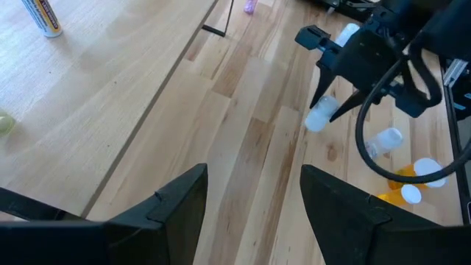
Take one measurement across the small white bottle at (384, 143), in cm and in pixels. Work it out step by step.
Real size ≈ 3.5 cm
Endpoints: (379, 133), (389, 151)
Apparent size = √((389 - 379)² + (151 - 133)²) = 21 px
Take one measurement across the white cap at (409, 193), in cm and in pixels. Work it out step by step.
Real size ≈ 2.7 cm
Endpoints: (401, 193), (420, 193)
Apparent size = 420 - 401 = 19 px
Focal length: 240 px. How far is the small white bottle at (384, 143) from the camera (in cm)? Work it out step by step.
Depth = focal length · real size / apparent size = 240 · 3.5 / 21 = 40.0 cm
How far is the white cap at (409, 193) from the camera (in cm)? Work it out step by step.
Depth = focal length · real size / apparent size = 240 · 2.7 / 19 = 34.1 cm
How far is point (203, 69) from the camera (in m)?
0.436
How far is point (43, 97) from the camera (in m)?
0.200
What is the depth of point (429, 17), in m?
0.252
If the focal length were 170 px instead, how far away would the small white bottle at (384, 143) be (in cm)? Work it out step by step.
Depth = focal length · real size / apparent size = 170 · 3.5 / 21 = 28.3 cm
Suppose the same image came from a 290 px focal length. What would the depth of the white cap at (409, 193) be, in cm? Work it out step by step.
Depth = focal length · real size / apparent size = 290 · 2.7 / 19 = 41.2 cm
